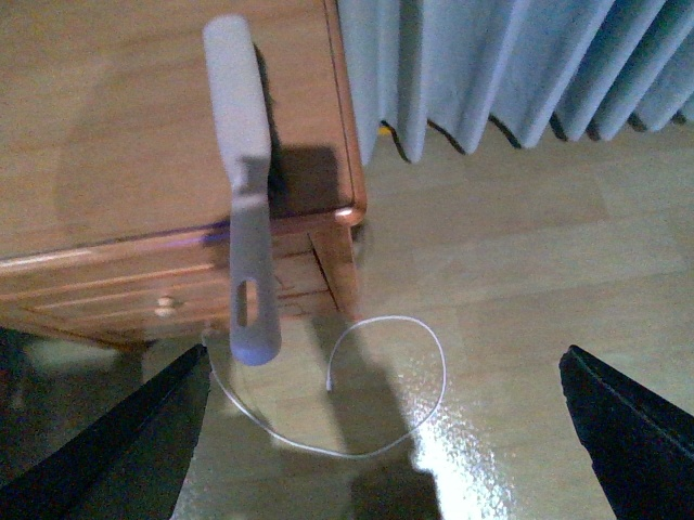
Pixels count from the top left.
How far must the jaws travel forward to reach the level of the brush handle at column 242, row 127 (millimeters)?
~230 mm.
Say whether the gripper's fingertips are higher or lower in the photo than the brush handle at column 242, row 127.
Lower.
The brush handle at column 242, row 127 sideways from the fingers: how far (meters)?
Left by 0.081 m.
